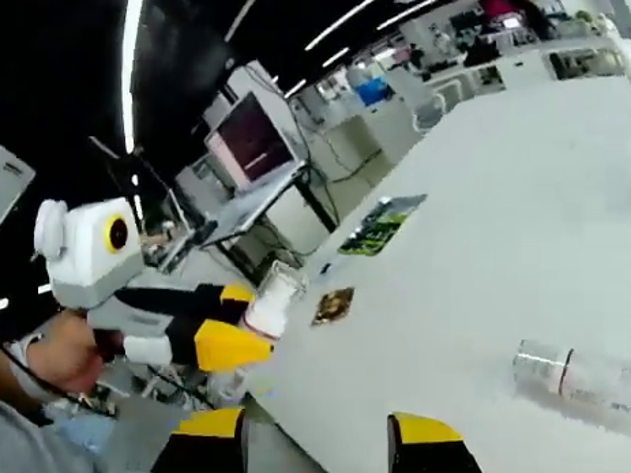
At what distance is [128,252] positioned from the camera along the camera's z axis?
0.621 ft

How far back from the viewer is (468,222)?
0.35 m

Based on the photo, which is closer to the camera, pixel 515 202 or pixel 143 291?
pixel 143 291

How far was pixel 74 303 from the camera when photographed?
14.8 centimetres

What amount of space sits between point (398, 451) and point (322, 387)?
233mm

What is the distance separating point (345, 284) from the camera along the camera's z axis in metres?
0.41

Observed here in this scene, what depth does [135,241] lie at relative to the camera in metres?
0.20

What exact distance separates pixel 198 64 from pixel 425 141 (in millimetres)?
626

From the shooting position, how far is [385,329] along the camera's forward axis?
29.2cm

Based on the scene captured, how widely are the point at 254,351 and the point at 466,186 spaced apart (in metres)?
0.42

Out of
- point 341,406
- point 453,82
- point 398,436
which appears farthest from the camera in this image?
point 453,82

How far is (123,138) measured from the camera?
3297 mm

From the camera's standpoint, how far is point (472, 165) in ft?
1.55

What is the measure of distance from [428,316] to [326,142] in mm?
3591

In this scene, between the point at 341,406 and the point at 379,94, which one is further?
the point at 379,94

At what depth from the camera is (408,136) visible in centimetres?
265.3

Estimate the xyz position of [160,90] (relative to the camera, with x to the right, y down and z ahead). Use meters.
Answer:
(-0.488, -0.489, 0.744)

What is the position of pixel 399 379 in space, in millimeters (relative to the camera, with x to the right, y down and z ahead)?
(76, 126, 227)

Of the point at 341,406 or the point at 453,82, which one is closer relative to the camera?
the point at 341,406

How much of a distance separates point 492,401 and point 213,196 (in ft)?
18.66

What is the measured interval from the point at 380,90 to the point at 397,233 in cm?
270.1

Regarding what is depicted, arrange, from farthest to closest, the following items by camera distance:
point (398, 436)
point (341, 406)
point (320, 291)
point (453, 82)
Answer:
point (453, 82), point (320, 291), point (341, 406), point (398, 436)

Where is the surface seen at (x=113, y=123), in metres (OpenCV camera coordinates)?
(-2.566, -1.586, 2.857)
